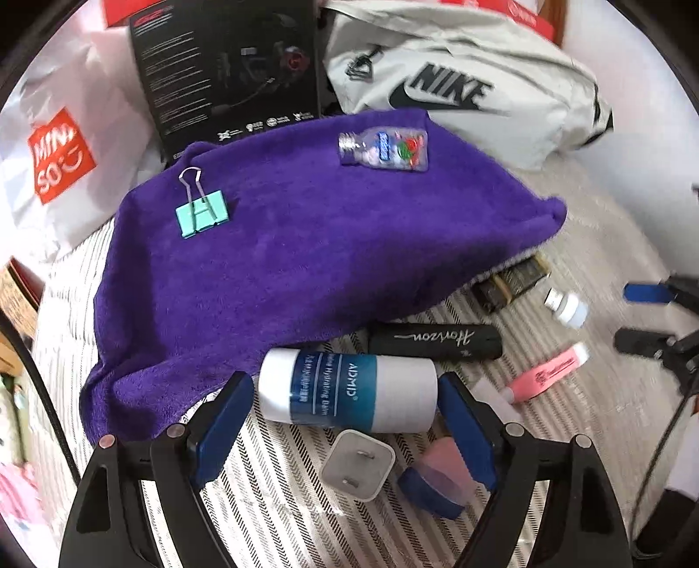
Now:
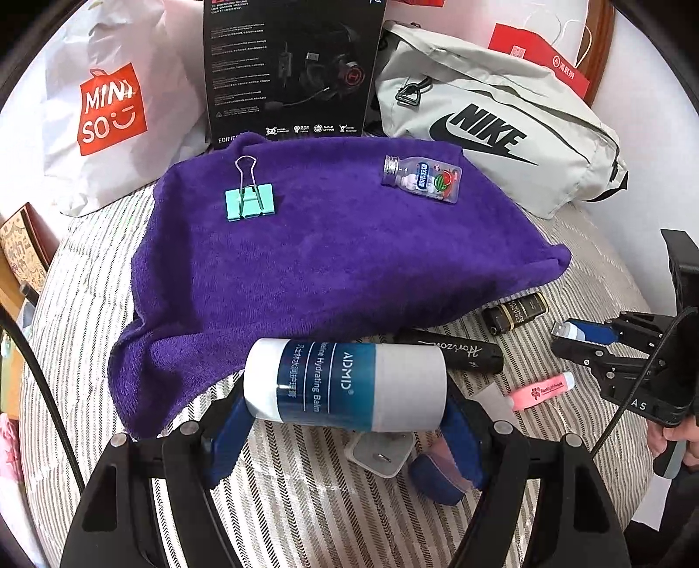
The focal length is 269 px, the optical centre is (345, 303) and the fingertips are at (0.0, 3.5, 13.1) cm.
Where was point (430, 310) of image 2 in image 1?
[408, 294]
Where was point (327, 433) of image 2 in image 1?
[303, 452]
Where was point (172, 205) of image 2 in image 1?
[129, 233]
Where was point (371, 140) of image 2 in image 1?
[326, 122]
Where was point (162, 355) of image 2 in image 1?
[125, 393]
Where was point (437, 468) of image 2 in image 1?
[426, 481]
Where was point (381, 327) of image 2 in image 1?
[350, 324]
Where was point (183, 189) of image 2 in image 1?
[139, 215]
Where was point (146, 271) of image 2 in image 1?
[105, 308]
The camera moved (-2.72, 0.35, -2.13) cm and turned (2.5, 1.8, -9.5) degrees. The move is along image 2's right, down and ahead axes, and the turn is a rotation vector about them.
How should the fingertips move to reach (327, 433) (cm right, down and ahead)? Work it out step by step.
Match in image 1: (303, 452)
Lens distortion: too large to triangulate
Depth ≈ 13.5 cm
Right of the camera ≈ -1.0 cm
Down from the camera ≈ 7.2 cm
From the fingertips = (right, down, depth) - fingertips = (-1.0, 7.2, 13.5) - (0.0, 3.5, 13.1) = (-1.0, 3.7, 0.4) cm
Would the fingertips close on that exact spot? no
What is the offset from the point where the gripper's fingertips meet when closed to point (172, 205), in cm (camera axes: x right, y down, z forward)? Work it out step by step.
Match in image 1: (129, 233)
Lens distortion: too large to triangulate
Depth ≈ 18.5 cm
Right of the camera ≈ -14.9 cm
Down from the camera ≈ -8.4 cm
From the fingertips = (right, down, depth) - fingertips = (-14.9, -8.4, 18.5) - (0.0, 3.5, 13.1) = (-14.9, -11.9, 5.4) cm
Would the fingertips close on that exact spot? no
